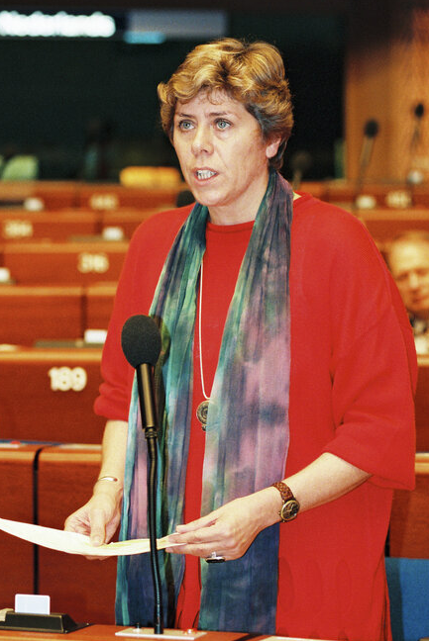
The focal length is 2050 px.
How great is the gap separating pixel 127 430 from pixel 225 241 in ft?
1.03

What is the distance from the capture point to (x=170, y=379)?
283cm

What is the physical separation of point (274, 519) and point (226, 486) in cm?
15

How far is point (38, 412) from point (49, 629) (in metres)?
2.87

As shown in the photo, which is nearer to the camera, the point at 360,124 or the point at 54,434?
the point at 54,434

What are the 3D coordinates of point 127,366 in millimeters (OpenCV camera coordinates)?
(-128, 68, 3015)

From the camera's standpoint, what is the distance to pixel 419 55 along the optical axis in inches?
654

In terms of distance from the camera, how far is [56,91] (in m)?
19.0

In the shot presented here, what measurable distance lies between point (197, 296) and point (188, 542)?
57cm

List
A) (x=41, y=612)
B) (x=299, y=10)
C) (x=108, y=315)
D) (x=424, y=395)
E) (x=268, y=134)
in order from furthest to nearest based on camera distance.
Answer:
(x=299, y=10) → (x=108, y=315) → (x=424, y=395) → (x=268, y=134) → (x=41, y=612)

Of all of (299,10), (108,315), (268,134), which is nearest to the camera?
(268,134)

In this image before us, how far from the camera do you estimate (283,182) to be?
2929 mm

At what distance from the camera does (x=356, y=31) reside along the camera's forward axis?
17.4 m

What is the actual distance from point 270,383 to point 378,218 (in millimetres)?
7247

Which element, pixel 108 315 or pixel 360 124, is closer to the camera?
pixel 108 315

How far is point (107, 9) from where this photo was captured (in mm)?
17728

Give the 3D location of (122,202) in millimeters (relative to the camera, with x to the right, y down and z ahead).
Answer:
(-586, -754, 13076)

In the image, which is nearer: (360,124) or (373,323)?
(373,323)

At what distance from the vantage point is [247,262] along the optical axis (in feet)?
9.27

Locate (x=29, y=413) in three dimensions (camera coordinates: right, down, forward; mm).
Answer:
(-466, 236, 5170)

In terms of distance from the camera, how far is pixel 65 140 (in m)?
18.9

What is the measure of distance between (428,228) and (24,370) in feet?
16.5

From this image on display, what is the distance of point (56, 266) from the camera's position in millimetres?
8739
